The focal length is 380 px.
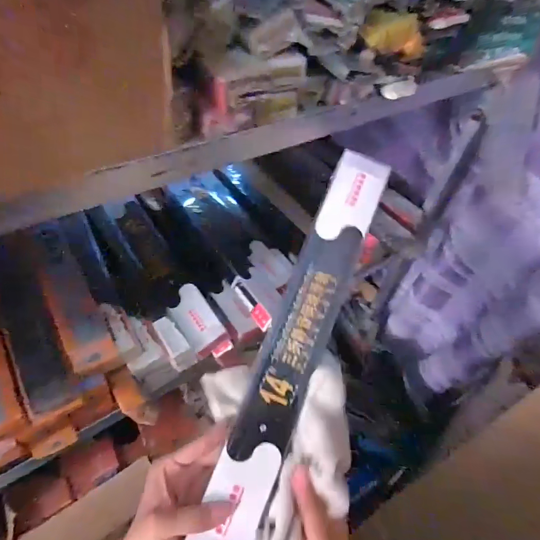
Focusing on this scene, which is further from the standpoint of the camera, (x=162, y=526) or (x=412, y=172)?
(x=412, y=172)

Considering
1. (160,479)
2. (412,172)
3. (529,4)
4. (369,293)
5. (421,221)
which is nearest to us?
(160,479)

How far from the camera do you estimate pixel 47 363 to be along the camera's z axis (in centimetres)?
37.8

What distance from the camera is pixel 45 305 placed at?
1.334ft

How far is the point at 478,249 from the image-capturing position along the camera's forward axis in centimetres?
65.9

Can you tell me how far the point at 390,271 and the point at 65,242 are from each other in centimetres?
64.9

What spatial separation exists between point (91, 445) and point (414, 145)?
0.788 metres

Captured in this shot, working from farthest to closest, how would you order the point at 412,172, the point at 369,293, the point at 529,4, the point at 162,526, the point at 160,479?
the point at 369,293 → the point at 412,172 → the point at 529,4 → the point at 160,479 → the point at 162,526

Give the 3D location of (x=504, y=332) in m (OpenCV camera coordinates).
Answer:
(0.391, 0.104, 0.648)

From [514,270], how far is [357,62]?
18.34 inches

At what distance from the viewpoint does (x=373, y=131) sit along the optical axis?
75.8 centimetres

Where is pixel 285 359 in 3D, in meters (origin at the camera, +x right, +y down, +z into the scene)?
(0.013, 0.074, 0.314)

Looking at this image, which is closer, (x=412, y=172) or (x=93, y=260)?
(x=93, y=260)

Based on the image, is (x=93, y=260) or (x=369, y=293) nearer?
(x=93, y=260)

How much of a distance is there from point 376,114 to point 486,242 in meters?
0.386

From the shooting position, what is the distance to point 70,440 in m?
0.412

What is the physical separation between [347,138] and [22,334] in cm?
66.8

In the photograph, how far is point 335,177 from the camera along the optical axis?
35.6cm

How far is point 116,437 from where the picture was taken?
0.632 meters

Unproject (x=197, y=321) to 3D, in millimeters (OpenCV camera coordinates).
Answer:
(-91, 64, 471)

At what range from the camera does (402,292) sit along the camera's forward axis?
2.797 feet

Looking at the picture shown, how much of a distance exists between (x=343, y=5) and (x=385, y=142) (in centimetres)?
49.8

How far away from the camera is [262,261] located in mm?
550
